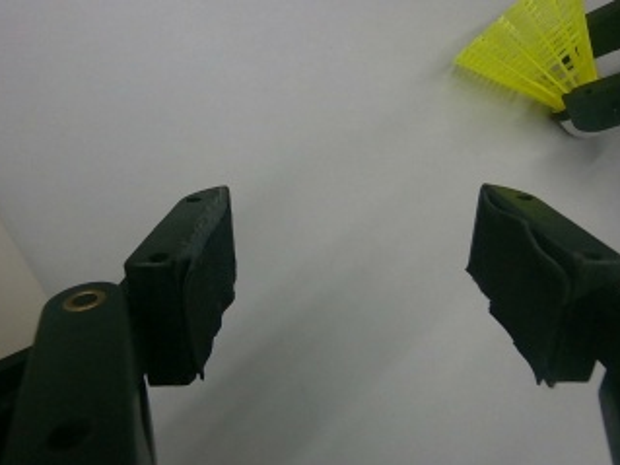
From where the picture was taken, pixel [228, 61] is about 0.208 m away.
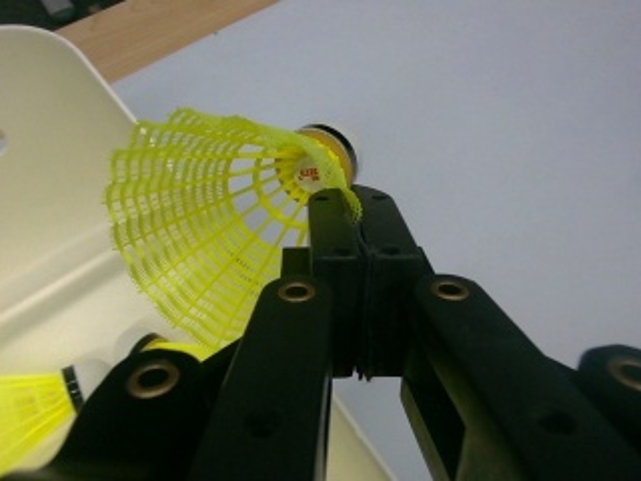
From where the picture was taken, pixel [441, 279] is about 0.080 m away.
